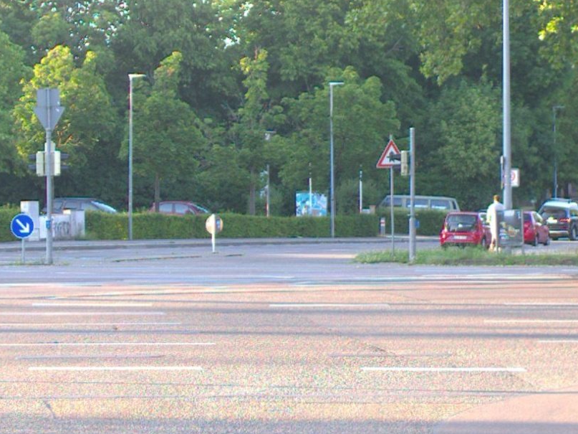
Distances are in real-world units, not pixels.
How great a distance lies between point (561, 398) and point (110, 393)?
3.63 m

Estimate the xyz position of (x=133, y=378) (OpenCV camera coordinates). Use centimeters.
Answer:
(-134, 139, 2121)

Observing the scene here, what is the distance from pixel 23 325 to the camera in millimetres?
27737

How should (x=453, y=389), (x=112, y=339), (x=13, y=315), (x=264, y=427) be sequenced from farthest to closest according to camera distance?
1. (x=13, y=315)
2. (x=112, y=339)
3. (x=453, y=389)
4. (x=264, y=427)

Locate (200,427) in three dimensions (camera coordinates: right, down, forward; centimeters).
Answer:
(-61, 145, 1695)

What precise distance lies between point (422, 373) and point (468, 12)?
48.7m

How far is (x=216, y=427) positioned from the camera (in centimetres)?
1698

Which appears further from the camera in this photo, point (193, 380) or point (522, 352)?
point (522, 352)

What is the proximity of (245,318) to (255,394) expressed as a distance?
8.77 meters

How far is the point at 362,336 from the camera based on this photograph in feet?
85.0

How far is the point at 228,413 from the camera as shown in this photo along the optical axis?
1813cm

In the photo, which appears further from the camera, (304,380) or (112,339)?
(112,339)

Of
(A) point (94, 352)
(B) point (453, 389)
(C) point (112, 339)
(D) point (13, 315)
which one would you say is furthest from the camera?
(D) point (13, 315)

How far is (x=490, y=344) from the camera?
24978 mm

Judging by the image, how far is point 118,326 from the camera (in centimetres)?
2761

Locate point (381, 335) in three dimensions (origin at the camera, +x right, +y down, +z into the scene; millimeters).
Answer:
(986, 1252, 26237)

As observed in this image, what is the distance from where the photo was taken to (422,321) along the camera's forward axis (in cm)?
2808

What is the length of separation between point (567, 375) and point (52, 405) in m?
5.53

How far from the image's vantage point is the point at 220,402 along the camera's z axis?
754 inches

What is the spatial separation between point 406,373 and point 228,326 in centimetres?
570

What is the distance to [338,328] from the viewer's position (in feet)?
89.8

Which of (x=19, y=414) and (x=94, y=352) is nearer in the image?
(x=19, y=414)

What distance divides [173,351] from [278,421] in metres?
6.31
